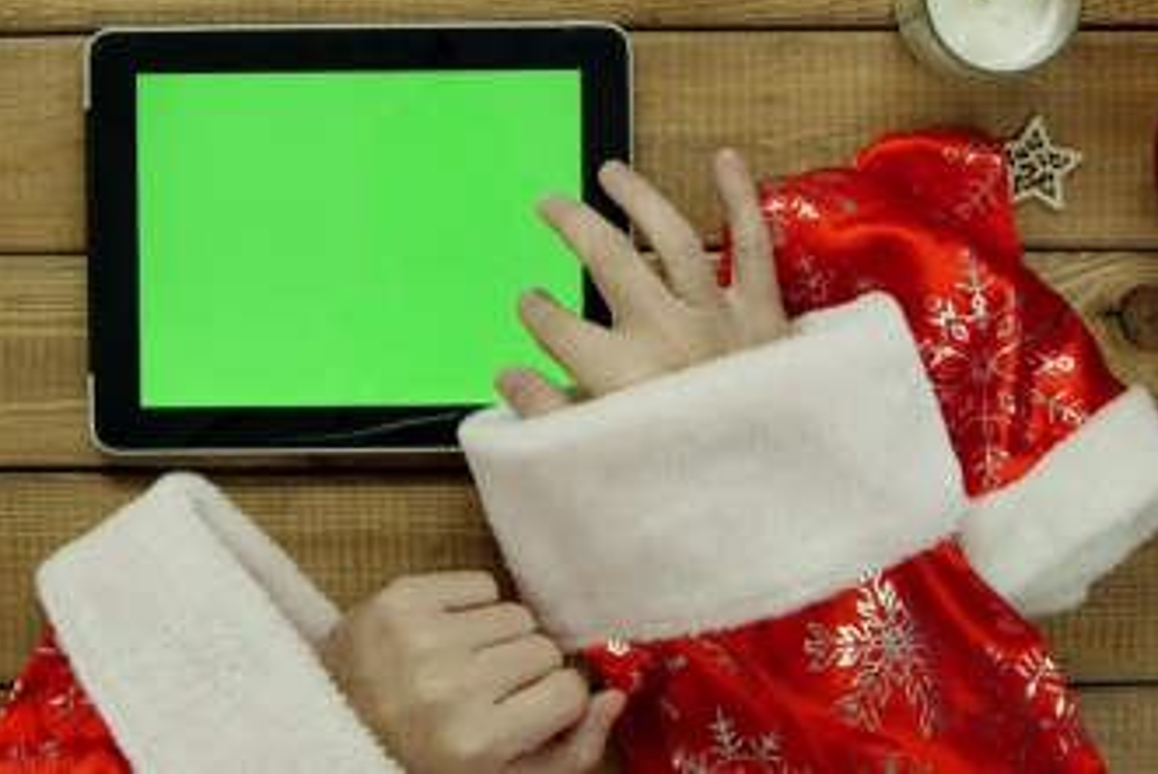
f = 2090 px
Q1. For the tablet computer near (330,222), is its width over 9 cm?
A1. yes

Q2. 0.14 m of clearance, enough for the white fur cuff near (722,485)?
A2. yes

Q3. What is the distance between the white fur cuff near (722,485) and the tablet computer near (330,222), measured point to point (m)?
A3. 0.224 m

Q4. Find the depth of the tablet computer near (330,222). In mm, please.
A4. 943 mm

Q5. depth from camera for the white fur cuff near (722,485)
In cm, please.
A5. 82.4 cm

